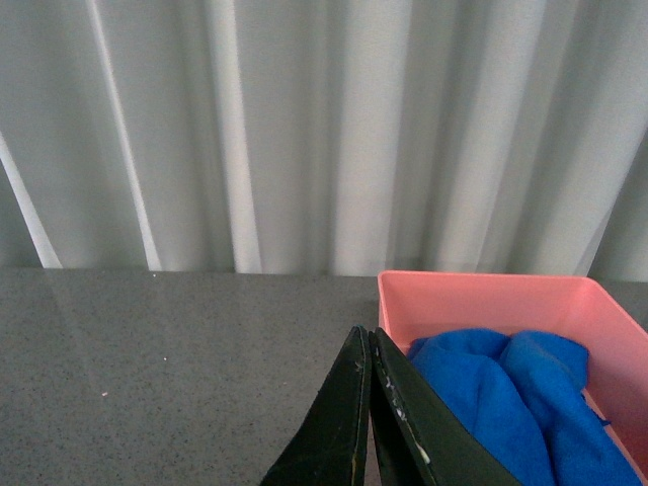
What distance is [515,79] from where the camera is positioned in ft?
1.59

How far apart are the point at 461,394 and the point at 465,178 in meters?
0.32

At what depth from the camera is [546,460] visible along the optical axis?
0.33 metres

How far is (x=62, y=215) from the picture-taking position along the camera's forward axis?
24.15 inches

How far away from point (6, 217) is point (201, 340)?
1.327ft

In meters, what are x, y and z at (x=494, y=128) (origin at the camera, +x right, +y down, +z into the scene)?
(0.221, -0.155, 0.520)

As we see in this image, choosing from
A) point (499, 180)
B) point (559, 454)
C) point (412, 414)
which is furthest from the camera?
point (499, 180)

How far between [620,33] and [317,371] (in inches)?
21.03

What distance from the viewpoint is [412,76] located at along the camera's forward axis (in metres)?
0.51

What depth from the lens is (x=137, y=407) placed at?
1.380 feet

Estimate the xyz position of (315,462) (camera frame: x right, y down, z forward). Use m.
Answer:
(-0.001, 0.032, 0.060)

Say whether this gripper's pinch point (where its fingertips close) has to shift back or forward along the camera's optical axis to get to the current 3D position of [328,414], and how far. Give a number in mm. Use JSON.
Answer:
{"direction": "back", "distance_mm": 31}

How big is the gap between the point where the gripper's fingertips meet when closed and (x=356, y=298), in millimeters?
515

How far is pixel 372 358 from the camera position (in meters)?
0.09

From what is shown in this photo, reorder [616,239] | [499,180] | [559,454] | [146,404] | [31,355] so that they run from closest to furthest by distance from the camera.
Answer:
[559,454] → [146,404] → [31,355] → [499,180] → [616,239]

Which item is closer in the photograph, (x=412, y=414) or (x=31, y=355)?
(x=412, y=414)

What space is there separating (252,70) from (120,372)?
0.39 meters

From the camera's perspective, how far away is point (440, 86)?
1.737ft

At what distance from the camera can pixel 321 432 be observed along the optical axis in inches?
2.57

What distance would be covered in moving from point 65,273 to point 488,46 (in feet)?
2.29

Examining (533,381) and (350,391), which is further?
(533,381)

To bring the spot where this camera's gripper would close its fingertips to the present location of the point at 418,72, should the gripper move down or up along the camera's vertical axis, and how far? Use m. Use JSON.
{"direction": "up", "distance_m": 0.246}

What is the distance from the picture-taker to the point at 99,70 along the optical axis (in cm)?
49.4

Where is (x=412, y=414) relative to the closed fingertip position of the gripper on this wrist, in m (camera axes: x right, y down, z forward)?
(0.007, 0.006, -0.032)

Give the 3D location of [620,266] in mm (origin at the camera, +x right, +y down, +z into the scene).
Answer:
(491, 31, 663)

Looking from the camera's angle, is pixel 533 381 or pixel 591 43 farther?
pixel 591 43

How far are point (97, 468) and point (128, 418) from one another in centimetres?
5.4
